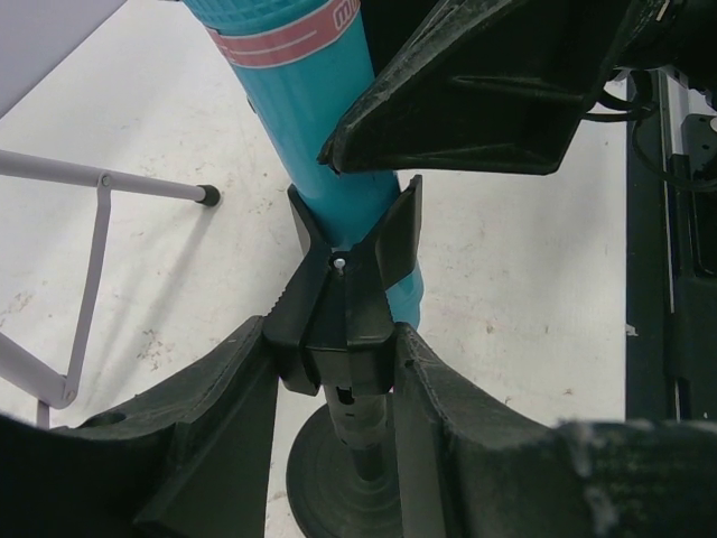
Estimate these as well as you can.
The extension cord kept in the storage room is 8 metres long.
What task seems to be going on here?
A turquoise microphone-like cylinder is being put into or taken out of a black clip on a stand.
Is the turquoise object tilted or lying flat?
Tilted
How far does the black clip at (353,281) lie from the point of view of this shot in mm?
approximately 138 millimetres
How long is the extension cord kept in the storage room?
The extension cord is 8 metres long.
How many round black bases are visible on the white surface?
One
